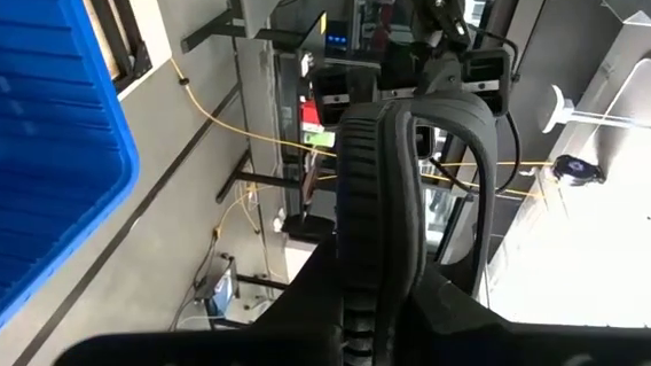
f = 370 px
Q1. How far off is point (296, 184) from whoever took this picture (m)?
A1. It's roughly 3.485 metres from the lens.

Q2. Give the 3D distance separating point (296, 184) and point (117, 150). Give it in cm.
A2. Around 298.7 centimetres, point to point.

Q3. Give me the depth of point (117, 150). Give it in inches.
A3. Depth: 19.6 inches.

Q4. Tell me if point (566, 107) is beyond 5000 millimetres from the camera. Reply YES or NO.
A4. NO

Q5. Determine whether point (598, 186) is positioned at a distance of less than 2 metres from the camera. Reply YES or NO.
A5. NO

